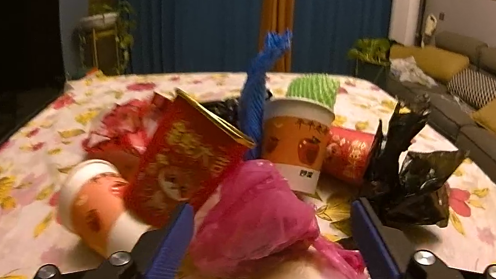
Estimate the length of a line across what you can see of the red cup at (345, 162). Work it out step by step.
Real size: about 5.7 cm
Edge pixels: (342, 181), (353, 129)
Apparent size = sqrt((353 - 342)^2 + (181 - 129)^2) = 53 px
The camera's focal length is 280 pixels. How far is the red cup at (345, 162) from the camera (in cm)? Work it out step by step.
Depth = focal length * real size / apparent size = 280 * 5.7 / 53 = 30.1 cm
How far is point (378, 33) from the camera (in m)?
3.117
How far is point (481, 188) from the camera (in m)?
0.297
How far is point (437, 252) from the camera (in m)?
0.211
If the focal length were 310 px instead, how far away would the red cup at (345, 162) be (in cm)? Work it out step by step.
Depth = focal length * real size / apparent size = 310 * 5.7 / 53 = 33.3 cm
